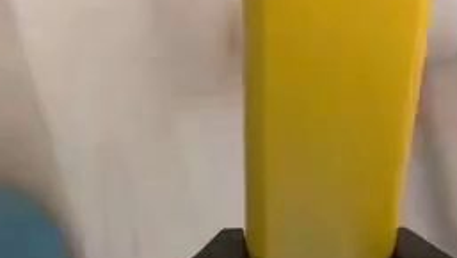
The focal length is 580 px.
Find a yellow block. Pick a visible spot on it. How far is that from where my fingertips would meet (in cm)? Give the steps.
Where the fingertips would meet: pixel (315, 251), depth ≈ 10.9 cm
Yellow block: pixel (336, 13), depth ≈ 7.2 cm
Forward = object depth - fingertip depth = 7.2 - 10.9 = -3.7 cm
Right of the fingertips ≈ -0.1 cm
Down from the fingertips ≈ -3.6 cm
Straight-line distance = √(forward² + right² + down²) = √((-3.7)² + (-0.1)² + (-3.6)²) = 5.2 cm
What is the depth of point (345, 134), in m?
0.080
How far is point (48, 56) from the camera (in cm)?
19.7
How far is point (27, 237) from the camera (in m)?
0.213
